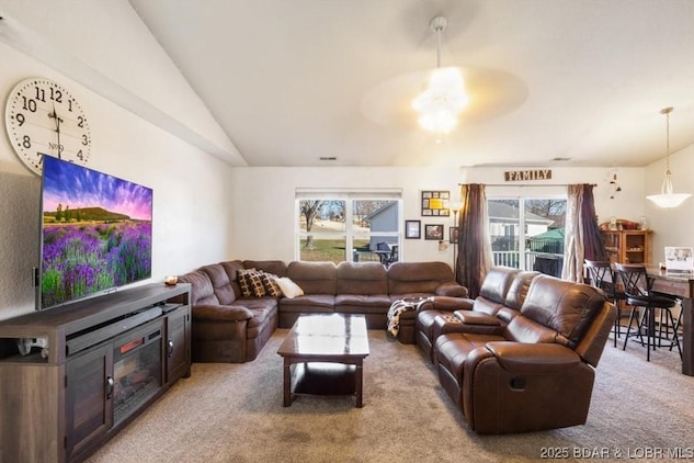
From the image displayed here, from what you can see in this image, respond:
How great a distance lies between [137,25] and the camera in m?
2.60

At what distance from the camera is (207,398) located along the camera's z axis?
8.40 ft

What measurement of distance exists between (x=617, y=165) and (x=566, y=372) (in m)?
4.87

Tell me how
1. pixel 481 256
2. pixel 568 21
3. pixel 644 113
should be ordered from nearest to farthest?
pixel 568 21 < pixel 644 113 < pixel 481 256

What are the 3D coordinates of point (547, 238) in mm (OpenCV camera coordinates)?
(3515, 126, 5588)

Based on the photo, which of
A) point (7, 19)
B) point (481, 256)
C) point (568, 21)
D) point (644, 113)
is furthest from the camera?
point (481, 256)

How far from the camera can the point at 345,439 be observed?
2.06 meters

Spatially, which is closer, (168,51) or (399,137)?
(168,51)

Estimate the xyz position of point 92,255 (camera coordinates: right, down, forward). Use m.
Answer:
(-1.75, 0.16, 2.19)

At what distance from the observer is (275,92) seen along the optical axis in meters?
3.54

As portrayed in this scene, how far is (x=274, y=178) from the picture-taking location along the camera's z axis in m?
5.46

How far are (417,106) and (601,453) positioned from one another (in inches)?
102

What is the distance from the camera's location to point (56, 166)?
6.15 ft

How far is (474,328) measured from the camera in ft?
9.50

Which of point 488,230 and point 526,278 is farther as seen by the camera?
point 488,230

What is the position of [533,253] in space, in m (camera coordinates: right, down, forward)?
(3.27, 0.40, 5.60)

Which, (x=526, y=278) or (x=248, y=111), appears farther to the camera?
(x=248, y=111)

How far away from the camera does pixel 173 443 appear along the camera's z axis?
2.03 metres

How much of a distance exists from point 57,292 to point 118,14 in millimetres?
2066

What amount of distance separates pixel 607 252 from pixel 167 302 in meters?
6.32

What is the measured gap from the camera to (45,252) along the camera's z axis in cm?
181

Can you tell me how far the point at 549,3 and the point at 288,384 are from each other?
355 cm

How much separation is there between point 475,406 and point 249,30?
3.37m
